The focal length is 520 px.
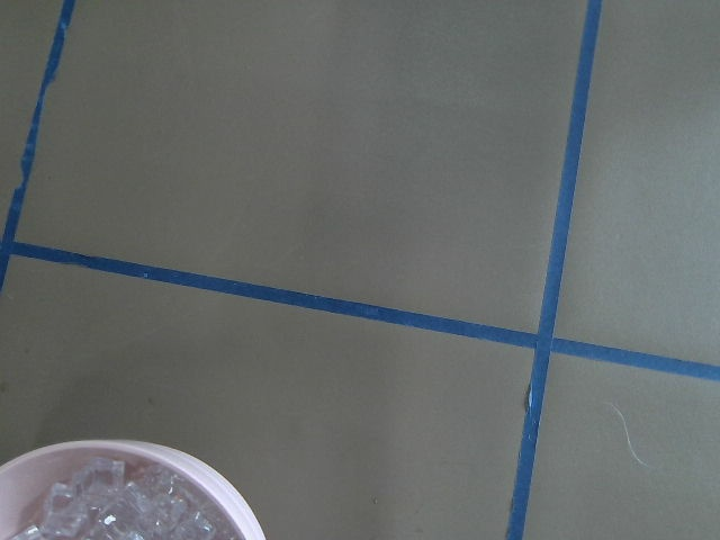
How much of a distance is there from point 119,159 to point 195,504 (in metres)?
0.253

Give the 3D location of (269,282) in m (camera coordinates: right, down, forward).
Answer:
(-0.066, 0.011, 0.375)

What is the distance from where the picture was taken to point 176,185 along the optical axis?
0.388m

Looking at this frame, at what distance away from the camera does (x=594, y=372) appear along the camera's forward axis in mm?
353

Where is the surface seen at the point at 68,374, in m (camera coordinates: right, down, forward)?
(-0.214, 0.077, 0.379)

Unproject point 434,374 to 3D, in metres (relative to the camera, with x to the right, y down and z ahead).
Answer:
(0.051, 0.073, 0.360)

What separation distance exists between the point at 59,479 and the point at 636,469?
14.73 inches

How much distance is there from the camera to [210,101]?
0.393m

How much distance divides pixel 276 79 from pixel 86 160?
0.516 feet

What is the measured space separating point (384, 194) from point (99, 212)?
0.214 meters

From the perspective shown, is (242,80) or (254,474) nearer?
(254,474)

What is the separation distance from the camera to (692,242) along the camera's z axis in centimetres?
35.7

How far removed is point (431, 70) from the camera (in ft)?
1.258

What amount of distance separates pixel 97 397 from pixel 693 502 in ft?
1.363

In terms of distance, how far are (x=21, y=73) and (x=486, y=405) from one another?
0.434 m

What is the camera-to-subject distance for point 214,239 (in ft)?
1.252

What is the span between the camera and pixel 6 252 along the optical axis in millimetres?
393

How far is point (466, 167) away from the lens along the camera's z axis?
37.4 centimetres

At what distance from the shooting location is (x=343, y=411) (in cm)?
36.2
